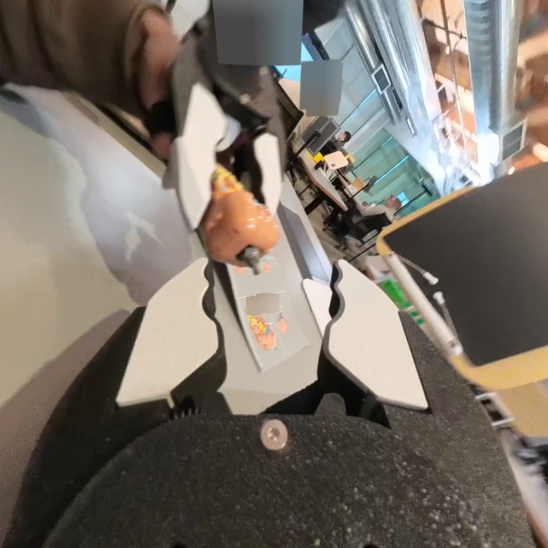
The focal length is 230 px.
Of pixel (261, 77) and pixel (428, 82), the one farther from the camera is pixel (428, 82).
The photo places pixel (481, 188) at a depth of 45.5 cm.
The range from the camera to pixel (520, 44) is 277.6 cm.
